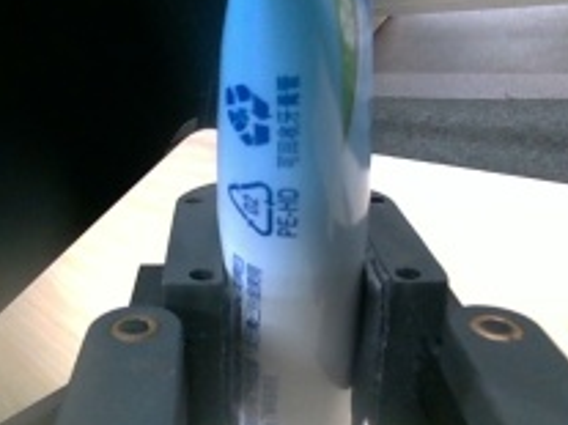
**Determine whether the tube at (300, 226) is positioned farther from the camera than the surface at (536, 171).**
No.

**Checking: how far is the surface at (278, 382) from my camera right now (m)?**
0.081 m.

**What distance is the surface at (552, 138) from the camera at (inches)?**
56.4 in.

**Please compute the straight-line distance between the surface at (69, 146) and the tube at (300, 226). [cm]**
130.8 cm.

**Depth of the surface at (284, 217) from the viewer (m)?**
0.074 m.

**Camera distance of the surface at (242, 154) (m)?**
0.073 m.

